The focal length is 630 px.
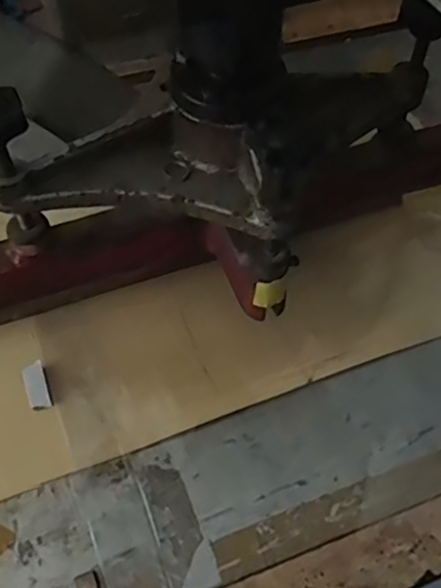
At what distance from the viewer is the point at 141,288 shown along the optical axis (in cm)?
42.5

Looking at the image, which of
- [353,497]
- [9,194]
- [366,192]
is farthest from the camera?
[366,192]

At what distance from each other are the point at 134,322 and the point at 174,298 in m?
0.03

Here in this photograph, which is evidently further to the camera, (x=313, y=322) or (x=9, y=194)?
(x=313, y=322)

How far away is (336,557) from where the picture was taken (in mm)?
342

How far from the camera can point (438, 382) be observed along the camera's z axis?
0.39 meters

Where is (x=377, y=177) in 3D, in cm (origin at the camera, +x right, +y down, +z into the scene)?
(11.0, -8.1, 43.7)

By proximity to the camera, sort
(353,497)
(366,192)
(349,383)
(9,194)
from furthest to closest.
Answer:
(366,192)
(349,383)
(353,497)
(9,194)

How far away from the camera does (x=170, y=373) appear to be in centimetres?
39.3

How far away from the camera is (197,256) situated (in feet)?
1.34

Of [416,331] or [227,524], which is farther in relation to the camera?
[416,331]

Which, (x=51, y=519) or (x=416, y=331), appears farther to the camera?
(x=416, y=331)

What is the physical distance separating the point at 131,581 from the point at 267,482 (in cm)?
8.7

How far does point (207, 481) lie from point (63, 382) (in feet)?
0.34

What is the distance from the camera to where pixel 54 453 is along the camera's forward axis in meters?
0.37

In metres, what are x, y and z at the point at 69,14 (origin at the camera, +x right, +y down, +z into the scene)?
(-0.130, -0.239, 0.533)

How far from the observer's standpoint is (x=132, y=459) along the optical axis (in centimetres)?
36.6

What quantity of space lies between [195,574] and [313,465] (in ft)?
0.28

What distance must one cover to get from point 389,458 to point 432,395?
0.166ft

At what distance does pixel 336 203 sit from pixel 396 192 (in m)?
0.06

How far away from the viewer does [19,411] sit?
0.38 m

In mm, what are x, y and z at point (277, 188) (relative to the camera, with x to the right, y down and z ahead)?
(27, -50, 298)

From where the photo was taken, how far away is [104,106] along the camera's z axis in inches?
14.55
